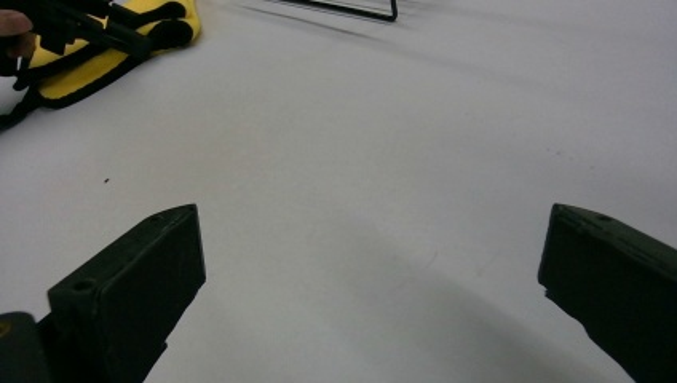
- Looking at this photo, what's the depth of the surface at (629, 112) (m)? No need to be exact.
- 0.17 meters
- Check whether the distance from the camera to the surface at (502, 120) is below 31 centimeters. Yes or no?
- Yes
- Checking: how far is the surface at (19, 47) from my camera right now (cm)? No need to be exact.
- 31 centimeters
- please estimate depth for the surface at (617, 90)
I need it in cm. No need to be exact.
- 18 centimeters
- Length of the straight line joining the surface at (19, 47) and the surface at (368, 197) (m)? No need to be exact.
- 0.35 meters
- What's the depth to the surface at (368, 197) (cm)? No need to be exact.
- 18 centimeters
